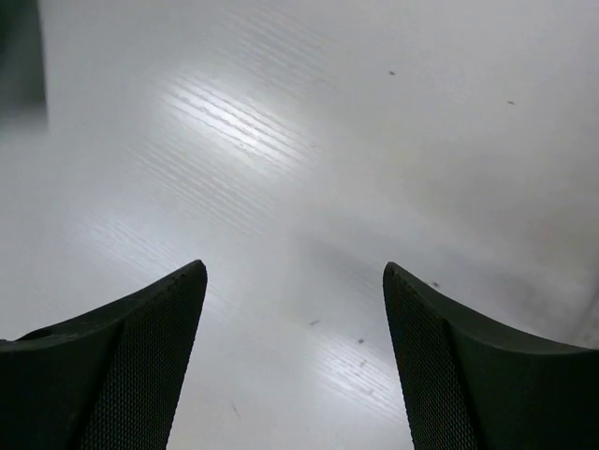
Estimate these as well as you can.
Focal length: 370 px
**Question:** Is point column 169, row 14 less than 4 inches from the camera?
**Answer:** No

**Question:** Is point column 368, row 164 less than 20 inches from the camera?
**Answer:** Yes

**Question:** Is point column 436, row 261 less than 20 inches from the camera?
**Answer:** Yes

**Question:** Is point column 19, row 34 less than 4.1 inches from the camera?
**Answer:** No

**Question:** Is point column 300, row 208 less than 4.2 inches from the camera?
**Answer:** No

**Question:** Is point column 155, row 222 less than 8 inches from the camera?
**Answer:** No

